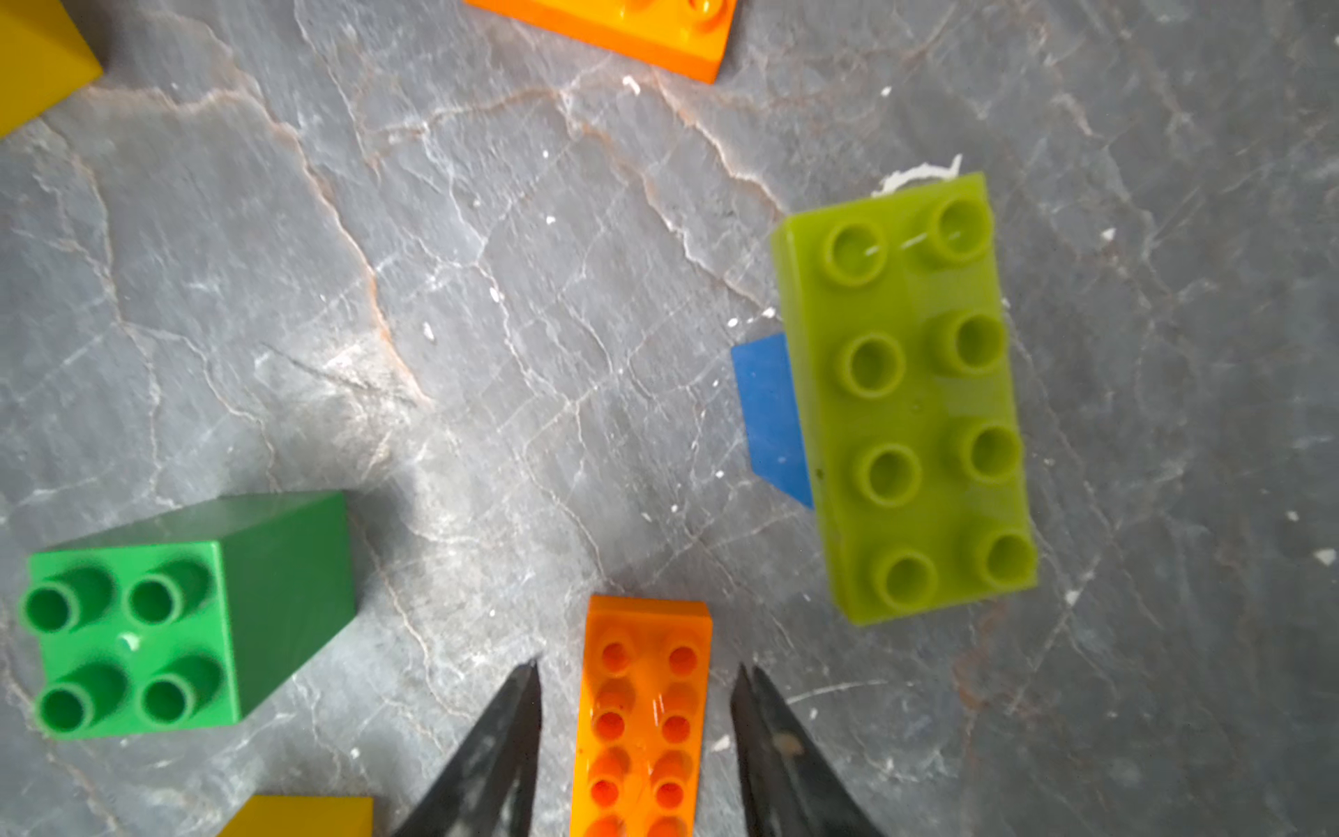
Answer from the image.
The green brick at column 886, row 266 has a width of 3.3cm.
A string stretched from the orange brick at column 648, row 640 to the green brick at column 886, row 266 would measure 9.0cm.
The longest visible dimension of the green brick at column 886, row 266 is 6.0cm.
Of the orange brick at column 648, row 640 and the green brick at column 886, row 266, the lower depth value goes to the green brick.
